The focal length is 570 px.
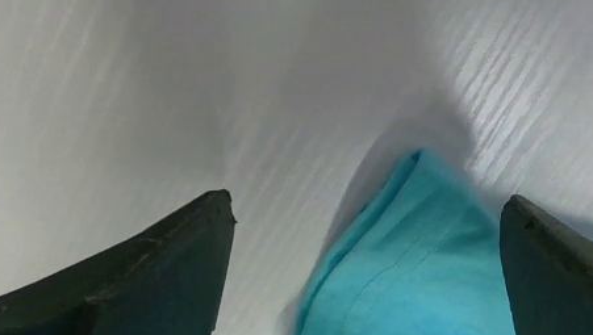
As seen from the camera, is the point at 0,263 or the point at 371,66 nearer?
the point at 371,66

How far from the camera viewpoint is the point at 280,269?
0.181 metres

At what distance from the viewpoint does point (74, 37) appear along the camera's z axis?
0.150 m

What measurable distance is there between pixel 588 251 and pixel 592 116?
0.074 meters

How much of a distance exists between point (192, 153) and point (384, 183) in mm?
56

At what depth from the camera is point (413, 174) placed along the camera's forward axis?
164 millimetres

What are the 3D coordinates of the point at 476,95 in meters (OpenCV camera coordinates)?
(0.051, -0.020, 0.154)

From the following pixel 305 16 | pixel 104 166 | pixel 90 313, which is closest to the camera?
pixel 90 313

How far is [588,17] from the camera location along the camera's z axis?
0.144 meters

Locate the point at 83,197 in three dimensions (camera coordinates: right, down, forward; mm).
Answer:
(-60, 8, 171)

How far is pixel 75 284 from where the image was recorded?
93mm

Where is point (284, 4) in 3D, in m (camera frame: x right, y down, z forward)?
(-0.003, -0.042, 0.144)

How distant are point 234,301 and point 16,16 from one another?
4.04 inches

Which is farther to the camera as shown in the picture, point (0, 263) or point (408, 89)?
point (0, 263)

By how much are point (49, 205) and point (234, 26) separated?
7.6 cm

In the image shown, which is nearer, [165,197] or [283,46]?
[283,46]

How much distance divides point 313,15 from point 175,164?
58 mm

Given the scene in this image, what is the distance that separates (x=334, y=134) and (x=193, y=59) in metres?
0.043

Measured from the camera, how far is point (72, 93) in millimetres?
156

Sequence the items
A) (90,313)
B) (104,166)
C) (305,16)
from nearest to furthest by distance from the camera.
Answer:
1. (90,313)
2. (305,16)
3. (104,166)

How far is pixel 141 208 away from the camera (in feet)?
0.564

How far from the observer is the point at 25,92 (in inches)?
6.16

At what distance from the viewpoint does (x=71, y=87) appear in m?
0.156
